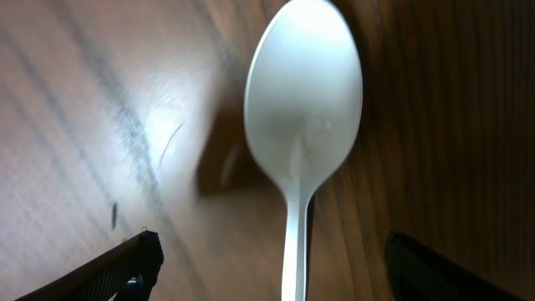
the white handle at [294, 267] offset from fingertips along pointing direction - 2 centimetres
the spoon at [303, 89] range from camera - 9 centimetres
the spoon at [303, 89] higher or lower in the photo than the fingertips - higher
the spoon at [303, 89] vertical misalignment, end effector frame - up: 5 centimetres
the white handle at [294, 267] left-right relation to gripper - right
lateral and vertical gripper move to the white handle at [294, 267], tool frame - right: 1 centimetre and down: 3 centimetres
